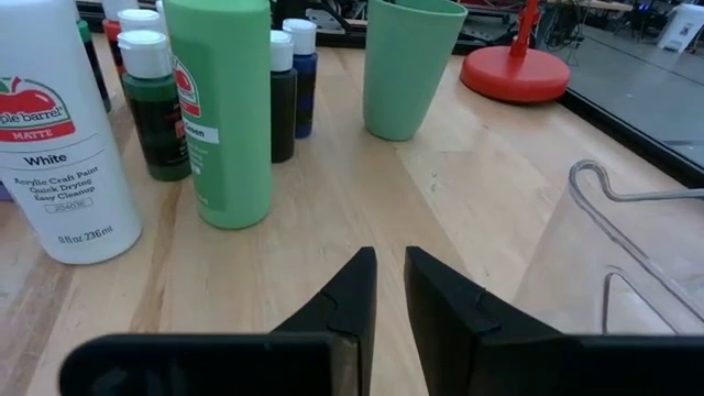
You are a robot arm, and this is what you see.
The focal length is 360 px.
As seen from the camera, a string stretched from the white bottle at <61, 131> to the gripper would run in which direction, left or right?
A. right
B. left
A.
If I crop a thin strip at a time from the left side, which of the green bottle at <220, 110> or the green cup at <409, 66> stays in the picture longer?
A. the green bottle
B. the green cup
B.
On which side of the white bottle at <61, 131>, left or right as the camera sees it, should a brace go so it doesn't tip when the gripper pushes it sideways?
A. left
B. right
A.
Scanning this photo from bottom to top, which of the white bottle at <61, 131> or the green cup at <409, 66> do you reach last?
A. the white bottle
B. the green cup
B.
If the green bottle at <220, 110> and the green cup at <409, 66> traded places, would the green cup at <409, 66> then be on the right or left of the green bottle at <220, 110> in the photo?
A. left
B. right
A.
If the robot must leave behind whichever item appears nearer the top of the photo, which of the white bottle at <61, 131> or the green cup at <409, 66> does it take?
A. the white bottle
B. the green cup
A.
